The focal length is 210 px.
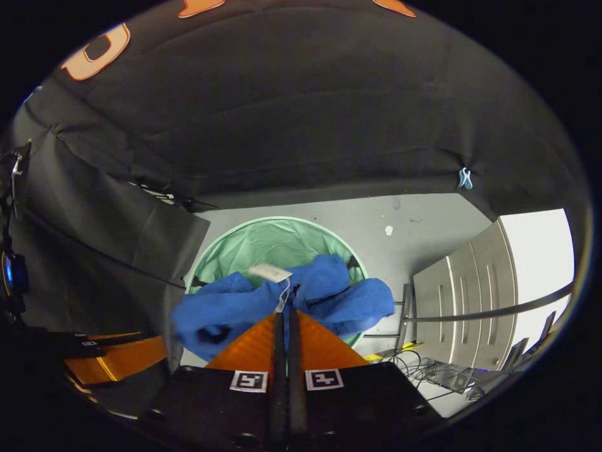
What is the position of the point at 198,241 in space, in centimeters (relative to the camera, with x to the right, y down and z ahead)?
(-62.0, 10.3, 113.0)

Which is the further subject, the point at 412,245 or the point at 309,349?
the point at 412,245

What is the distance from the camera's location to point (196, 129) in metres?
0.572

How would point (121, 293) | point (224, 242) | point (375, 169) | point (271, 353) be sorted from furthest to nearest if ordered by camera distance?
point (375, 169) > point (121, 293) > point (224, 242) > point (271, 353)

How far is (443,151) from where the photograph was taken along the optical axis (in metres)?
0.776

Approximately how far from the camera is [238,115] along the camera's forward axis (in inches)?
21.93

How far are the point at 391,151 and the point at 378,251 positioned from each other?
0.574 metres

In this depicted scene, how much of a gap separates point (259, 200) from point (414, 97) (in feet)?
3.138

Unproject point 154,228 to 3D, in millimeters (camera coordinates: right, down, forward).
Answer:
(-711, 13, 815)

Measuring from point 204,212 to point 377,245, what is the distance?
3.588ft

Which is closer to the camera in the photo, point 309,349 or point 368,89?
point 309,349

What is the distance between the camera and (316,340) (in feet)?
0.347

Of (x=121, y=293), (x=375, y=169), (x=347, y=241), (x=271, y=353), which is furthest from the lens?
(x=347, y=241)

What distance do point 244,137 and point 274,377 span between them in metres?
0.765

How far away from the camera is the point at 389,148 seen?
0.775m

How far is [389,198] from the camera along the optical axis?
1.166 meters

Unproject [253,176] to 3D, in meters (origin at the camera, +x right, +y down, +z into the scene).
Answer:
(-0.216, -0.259, 0.893)

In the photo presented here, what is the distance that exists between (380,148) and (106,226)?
123.2 centimetres

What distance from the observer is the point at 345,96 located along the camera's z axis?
521 mm

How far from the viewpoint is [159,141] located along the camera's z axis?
573 mm

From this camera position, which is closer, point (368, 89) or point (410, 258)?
point (368, 89)

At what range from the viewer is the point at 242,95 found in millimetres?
477
